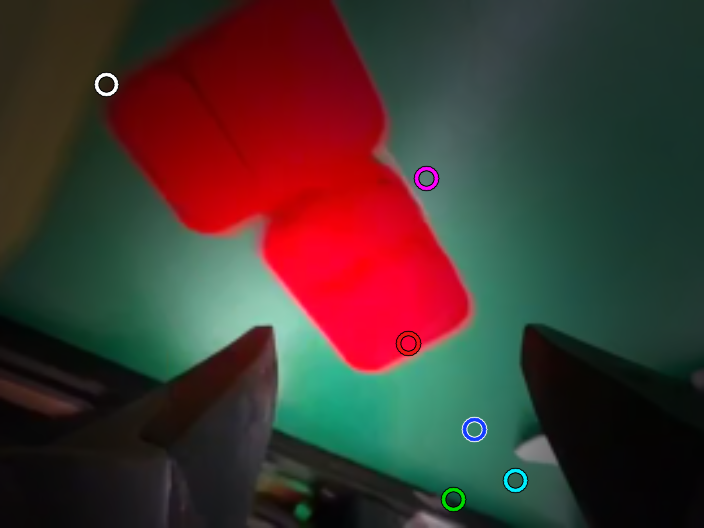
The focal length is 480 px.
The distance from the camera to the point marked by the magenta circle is 221 millimeters.
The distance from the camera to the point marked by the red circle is 159 millimeters.
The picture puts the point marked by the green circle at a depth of 327 millimeters.
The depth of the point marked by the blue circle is 298 millimeters.
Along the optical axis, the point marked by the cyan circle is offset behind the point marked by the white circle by 131 millimeters.
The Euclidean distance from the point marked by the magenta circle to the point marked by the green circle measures 232 millimeters.
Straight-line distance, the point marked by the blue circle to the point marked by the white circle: 271 millimeters.
